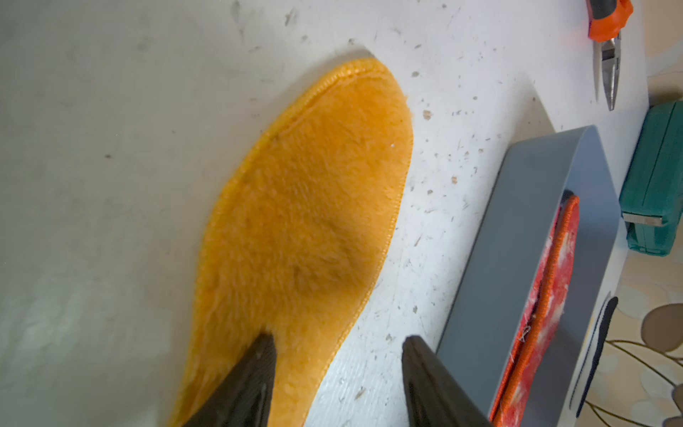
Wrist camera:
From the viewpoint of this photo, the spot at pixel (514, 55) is 16.6 cm away.
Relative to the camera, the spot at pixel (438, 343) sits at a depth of 17.1 cm.
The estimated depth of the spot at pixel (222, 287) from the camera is 8.3 cm.
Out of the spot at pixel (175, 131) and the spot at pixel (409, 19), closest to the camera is the spot at pixel (175, 131).
